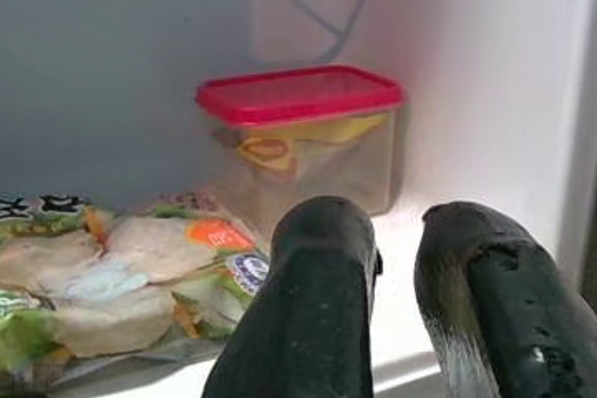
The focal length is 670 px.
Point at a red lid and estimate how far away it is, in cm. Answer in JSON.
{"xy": [279, 98], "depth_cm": 34.0}
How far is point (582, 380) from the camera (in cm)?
6.0
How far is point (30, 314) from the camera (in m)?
0.225
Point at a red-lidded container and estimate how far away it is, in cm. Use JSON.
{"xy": [304, 133], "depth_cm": 34.6}
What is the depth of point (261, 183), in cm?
34.4
